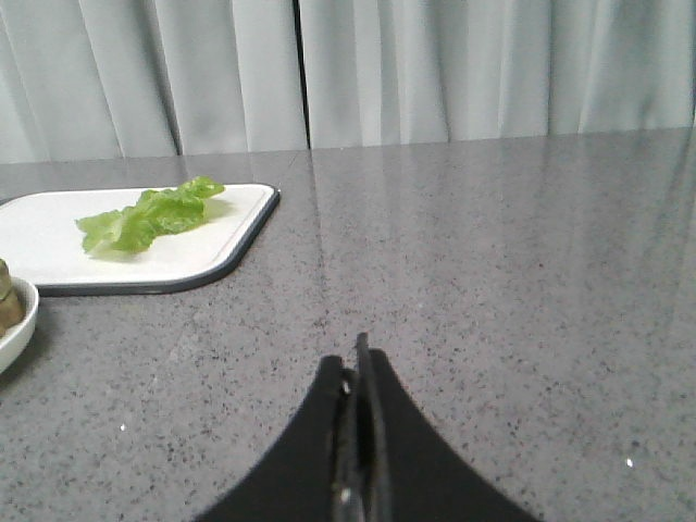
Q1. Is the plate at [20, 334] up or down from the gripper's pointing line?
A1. down

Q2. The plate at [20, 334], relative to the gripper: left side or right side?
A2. left

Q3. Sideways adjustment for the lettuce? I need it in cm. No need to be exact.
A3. left 17 centimeters

